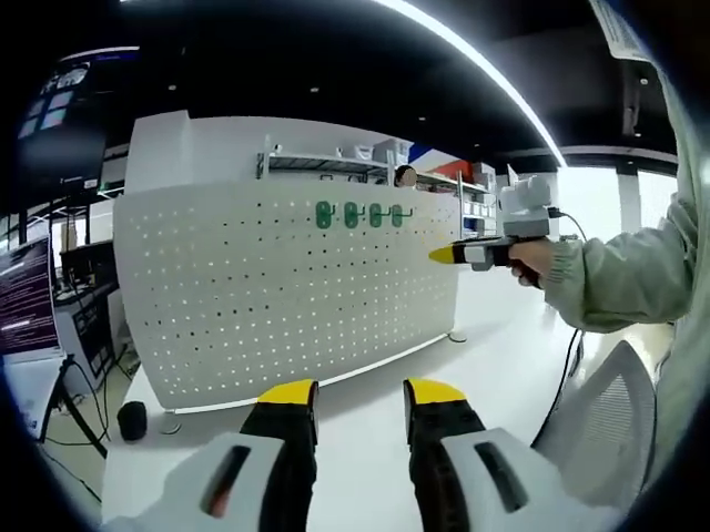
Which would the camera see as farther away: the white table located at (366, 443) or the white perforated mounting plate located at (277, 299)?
the white perforated mounting plate
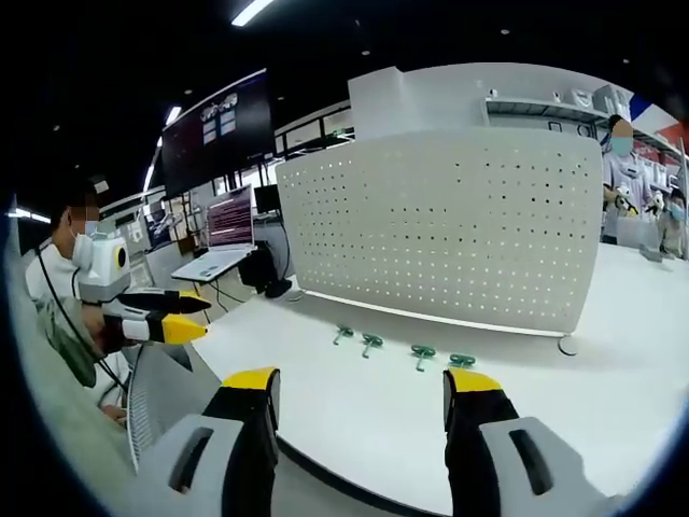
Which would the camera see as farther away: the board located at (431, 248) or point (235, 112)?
point (235, 112)
